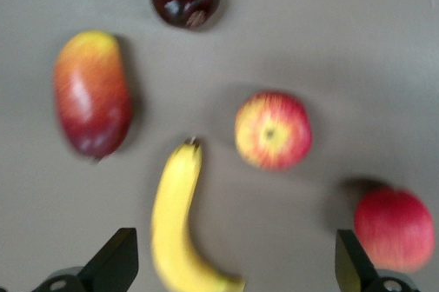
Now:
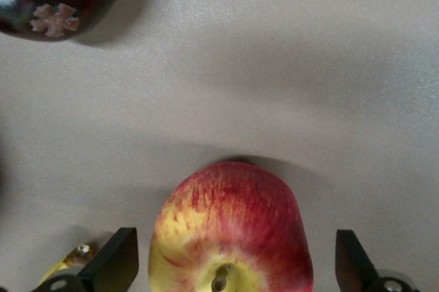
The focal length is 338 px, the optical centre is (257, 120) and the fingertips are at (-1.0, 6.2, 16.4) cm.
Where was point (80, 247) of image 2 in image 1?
[191, 136]
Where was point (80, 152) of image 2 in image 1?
[190, 89]
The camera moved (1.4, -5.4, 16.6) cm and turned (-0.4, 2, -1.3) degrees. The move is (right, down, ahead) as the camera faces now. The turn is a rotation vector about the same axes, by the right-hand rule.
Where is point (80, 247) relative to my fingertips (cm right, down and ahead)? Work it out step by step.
Same point in image 1: (191, 136)
Lens distortion: small
With the camera's turn undone = (191, 136) rotated by (0.4, -2, 1.3) degrees = (178, 132)
Shift in y = 132 - 247 = -115 px
Pixels from centre = 132 - 120 = 12 px
Depth = (focal length * move down - pixels from centre * move ahead) / shift = (338 * (-5.4) - 12 * 16.6) / (-115) = (-1825.2 - 199.2) / (-115) = -2024.4 / (-115) = 17.6 cm
Right of the camera = (x - centre x) * depth / focal length = (80 - 257) * 17.6 / 338 = -9.2 cm
Down from the camera = (y - centre y) * depth / focal length = (247 - 120) * 17.6 / 338 = 6.6 cm
Offset = (right, down, depth) - fingertips = (-9.2, 6.6, 17.6) - (-1.0, 6.2, 16.4) = (-8.2, 0.4, 1.2) cm
If I closed now, would that point be between the fingertips? no
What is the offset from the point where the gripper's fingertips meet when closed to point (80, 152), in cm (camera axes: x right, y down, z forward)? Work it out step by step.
Same point in image 1: (190, 89)
Lens distortion: small
With the camera's turn undone = (190, 89) rotated by (0.4, -2, 1.3) degrees = (178, 85)
Shift in x = 178 - 80 = 98 px
Pixels from centre = 178 - 257 = -79 px
Depth = (focal length * move right - pixels from centre * move ahead) / shift = (338 * 1.4 - (-79) * 16.6) / 98 = (473.2 - (-1311.4)) / 98 = 1784.6 / 98 = 18.2 cm
Right of the camera = (x - centre x) * depth / focal length = (80 - 257) * 18.2 / 338 = -9.5 cm
Down from the camera = (y - centre y) * depth / focal length = (152 - 120) * 18.2 / 338 = 1.7 cm
Offset = (right, down, depth) - fingertips = (-9.5, 1.7, 18.2) - (-1.0, 6.2, 16.4) = (-8.5, -4.5, 1.8) cm
If I closed now, would that point be between the fingertips? no
